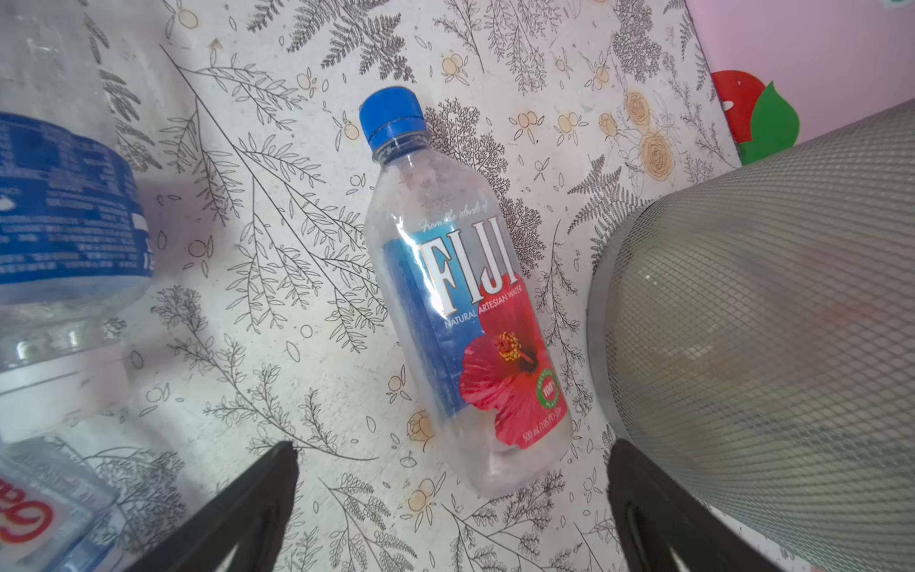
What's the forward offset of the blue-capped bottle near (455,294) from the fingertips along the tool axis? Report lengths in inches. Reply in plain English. Approx. 2.1 inches.
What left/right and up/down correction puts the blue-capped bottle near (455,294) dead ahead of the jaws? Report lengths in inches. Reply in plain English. Adjust 0.0 inches to the right and 1.0 inches up.
